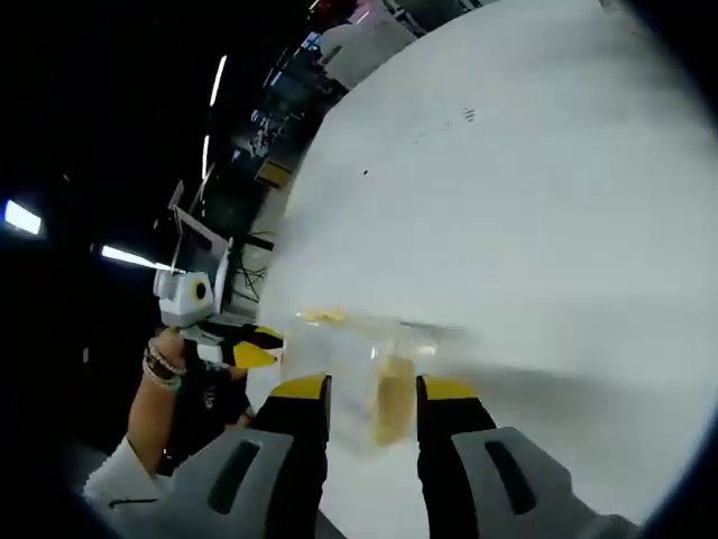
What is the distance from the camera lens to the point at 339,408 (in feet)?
0.906

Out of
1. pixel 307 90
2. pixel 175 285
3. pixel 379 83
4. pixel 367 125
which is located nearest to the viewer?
pixel 175 285

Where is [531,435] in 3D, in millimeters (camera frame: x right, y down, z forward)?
(115, 114, 108)

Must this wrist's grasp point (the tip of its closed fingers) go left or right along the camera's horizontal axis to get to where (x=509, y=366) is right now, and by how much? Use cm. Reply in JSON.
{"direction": "right", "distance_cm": 9.3}

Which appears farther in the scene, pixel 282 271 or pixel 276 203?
pixel 276 203

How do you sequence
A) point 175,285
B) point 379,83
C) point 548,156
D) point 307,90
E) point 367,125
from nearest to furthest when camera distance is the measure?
1. point 548,156
2. point 175,285
3. point 367,125
4. point 379,83
5. point 307,90

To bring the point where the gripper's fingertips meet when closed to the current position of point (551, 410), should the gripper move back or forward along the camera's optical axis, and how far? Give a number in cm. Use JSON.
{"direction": "back", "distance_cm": 2.3}

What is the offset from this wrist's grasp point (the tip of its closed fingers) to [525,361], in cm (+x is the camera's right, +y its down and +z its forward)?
(10.1, 0.7, 0.7)

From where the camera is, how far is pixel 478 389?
156mm

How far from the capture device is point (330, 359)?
318mm

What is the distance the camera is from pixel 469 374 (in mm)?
167

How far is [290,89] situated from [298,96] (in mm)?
258

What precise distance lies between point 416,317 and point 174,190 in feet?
19.866

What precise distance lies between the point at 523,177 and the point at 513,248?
71mm

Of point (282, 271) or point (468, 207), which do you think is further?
point (282, 271)

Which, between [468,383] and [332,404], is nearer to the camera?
[468,383]

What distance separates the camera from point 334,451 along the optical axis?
25.5cm

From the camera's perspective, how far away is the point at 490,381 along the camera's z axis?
151 mm

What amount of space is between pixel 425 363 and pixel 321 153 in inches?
28.18

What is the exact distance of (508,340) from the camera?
0.493 feet

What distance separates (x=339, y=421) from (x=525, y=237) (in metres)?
0.299

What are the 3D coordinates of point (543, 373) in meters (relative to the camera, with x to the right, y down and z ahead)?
(0.121, 0.069, 0.121)

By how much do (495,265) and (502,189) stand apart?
7.5 cm

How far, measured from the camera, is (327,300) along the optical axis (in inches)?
14.81

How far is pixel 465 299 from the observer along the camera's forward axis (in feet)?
0.632

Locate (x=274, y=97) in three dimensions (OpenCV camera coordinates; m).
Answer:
(-1.964, -3.688, 3.653)

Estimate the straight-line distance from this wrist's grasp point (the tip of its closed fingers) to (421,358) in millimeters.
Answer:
93
